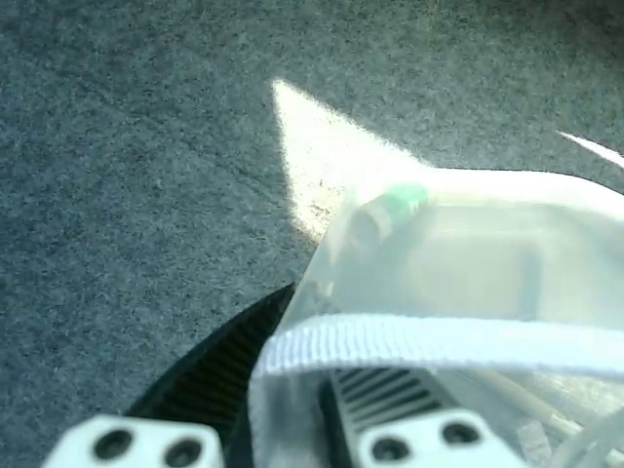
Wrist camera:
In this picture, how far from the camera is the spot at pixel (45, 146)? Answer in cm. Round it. Its depth is about 27 cm.
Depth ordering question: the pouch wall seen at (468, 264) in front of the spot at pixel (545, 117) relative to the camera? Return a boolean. True
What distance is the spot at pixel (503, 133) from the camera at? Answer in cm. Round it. Approximately 29 cm.
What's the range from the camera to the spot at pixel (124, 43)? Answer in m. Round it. 0.29 m.
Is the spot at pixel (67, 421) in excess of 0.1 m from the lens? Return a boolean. True
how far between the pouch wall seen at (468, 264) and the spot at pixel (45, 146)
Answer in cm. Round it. ~27 cm
